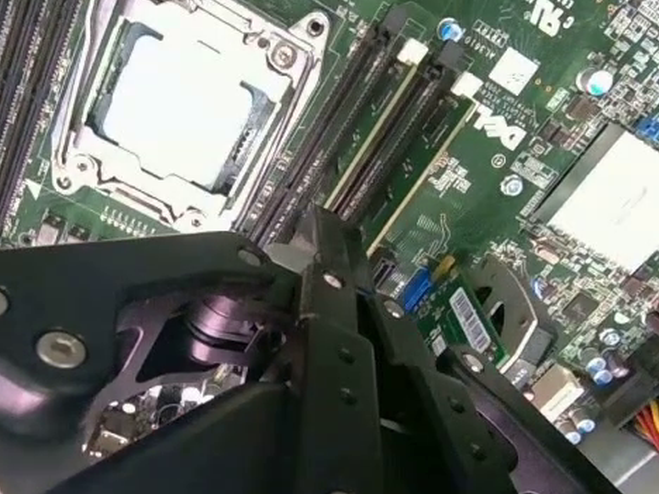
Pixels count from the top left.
1. Along the viewing direction, how far away is the surface at 455,96, in m?
Depth: 0.184 m.
2. Of the surface at 580,234 and the surface at 89,58, which has the smaller depth?
The surface at 89,58 is closer.
3. Checking: how far is the surface at 302,297 from my camera right now, in m?
About 0.120 m.
4. between the surface at 83,342 and the surface at 627,149 which is further from camera
The surface at 627,149 sits farther back.
5. depth of the surface at 416,249
Use m.
I'd say 0.228 m.
